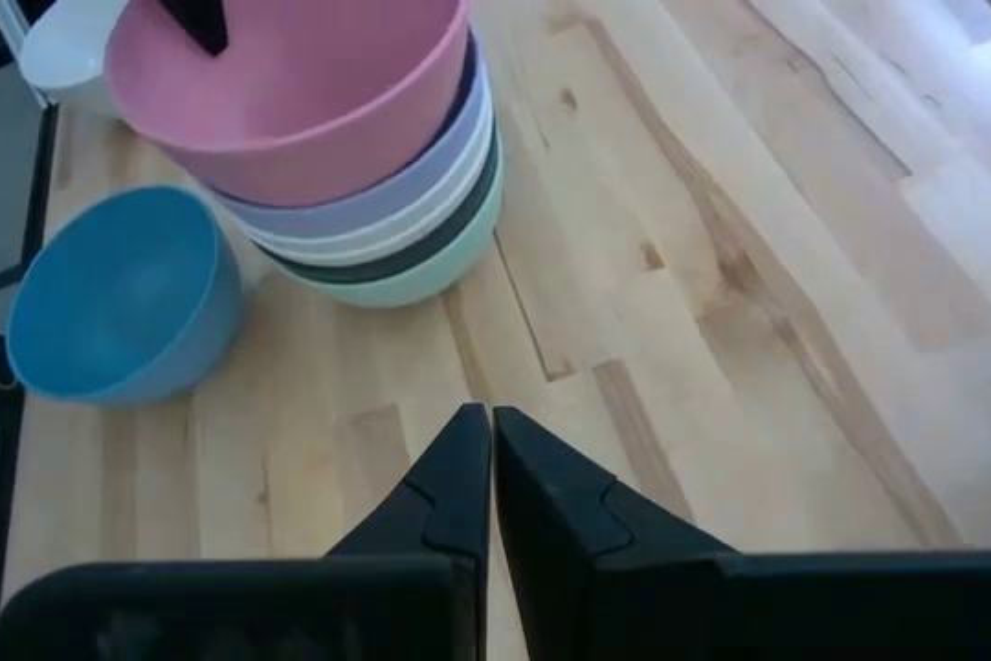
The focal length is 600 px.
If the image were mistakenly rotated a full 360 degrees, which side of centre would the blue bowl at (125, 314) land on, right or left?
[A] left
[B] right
[A]
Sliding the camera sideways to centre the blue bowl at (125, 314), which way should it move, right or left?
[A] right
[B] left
[B]
